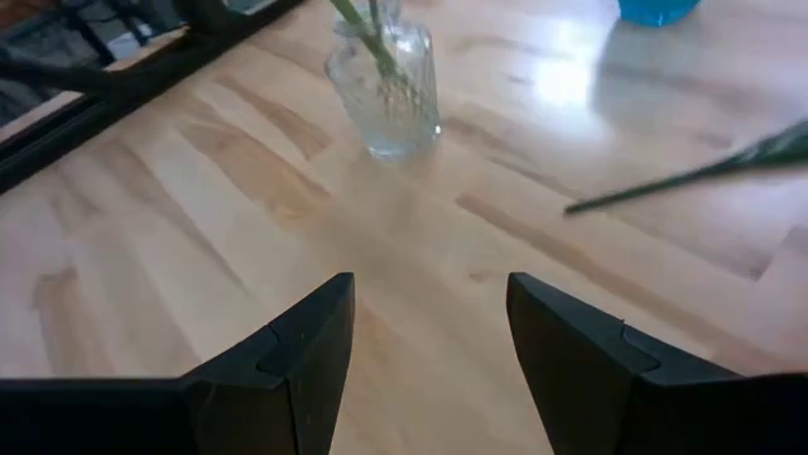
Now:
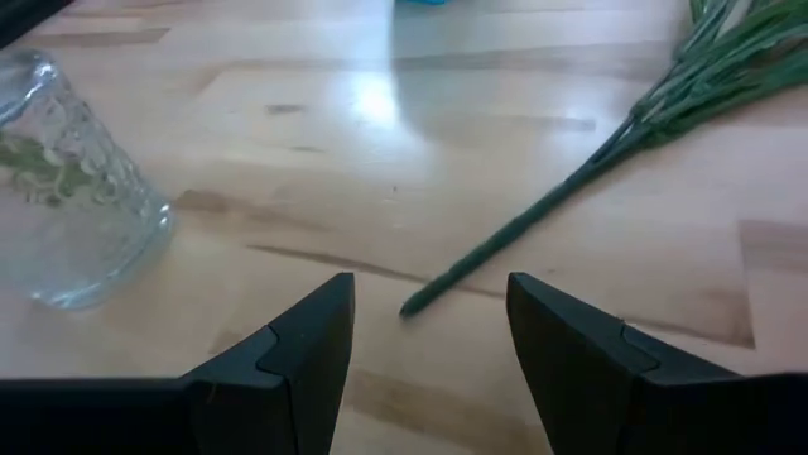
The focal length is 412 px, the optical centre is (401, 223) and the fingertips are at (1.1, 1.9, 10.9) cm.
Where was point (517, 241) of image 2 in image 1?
[642, 196]
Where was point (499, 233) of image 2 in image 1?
[633, 188]
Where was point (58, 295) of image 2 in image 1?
[382, 151]
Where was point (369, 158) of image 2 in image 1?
[568, 127]
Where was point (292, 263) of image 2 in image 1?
[509, 173]
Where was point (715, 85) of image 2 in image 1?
out of view
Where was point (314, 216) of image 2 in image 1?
[527, 151]
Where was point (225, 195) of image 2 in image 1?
[474, 125]
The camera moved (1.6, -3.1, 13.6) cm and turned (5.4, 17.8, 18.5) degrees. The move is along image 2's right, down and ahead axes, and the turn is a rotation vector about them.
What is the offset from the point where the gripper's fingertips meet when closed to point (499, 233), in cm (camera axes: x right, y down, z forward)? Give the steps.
Match in image 1: (633, 188)
Lens distortion: small
Corrected for the turn = (633, 188) rotated by (-5.4, -17.8, -18.5) degrees = (472, 184)
Shift in y = 184 − 233 = -49 px
Pixels from centre = 184 − 223 = -39 px
Depth = (focal length × move down − pixels from centre × move ahead) / shift = (412 × (-3.1) − (-39) × 13.6) / (-49) = (-1277.2 − (-530.4)) / (-49) = -746.8 / (-49) = 15.2 cm
Right of the camera = (x − centre x) × depth / focal length = (499 − 401) × 15.2 / 412 = 3.6 cm
Down from the camera = (y − centre y) × depth / focal length = (233 − 223) × 15.2 / 412 = 0.4 cm
From the fingertips = (right, down, depth) − fingertips = (3.6, 0.4, 15.2) − (1.1, 1.9, 10.9) = (2.5, -1.5, 4.3) cm
Would the fingertips close on that exact spot? no
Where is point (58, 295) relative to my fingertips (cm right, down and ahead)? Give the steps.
Match in image 1: (382, 151)
Lens distortion: small
Corrected for the turn = (382, 151) rotated by (-5.4, -17.8, -18.5) degrees = (233, 218)
Shift in x = 233 − 58 = 175 px
Pixels from centre = 233 − 401 = -168 px
Depth = (focal length × move right − pixels from centre × move ahead) / shift = (412 × 1.6 − (-168) × 13.6) / 175 = (659.2 − (-2284.8)) / 175 = 2944 / 175 = 16.8 cm
Right of the camera ≈ -14.2 cm
Down from the camera ≈ 3.0 cm
From the fingertips = (right, down, depth) − fingertips = (-14.2, 3.0, 16.8) − (1.1, 1.9, 10.9) = (-15.3, 1.1, 5.9) cm
Would the fingertips close on that exact spot? no
